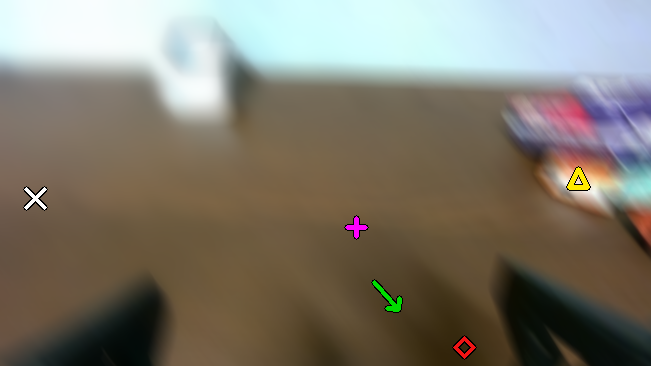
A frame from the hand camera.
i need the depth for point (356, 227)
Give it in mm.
301 millimetres from the camera.
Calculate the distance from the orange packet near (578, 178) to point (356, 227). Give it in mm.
My estimate is 220 millimetres.
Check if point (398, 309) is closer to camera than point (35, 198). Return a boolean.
True
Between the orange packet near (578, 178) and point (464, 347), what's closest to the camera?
Pretty sure it's point (464, 347).
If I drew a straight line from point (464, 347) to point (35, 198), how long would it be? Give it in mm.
Around 412 millimetres, point to point.
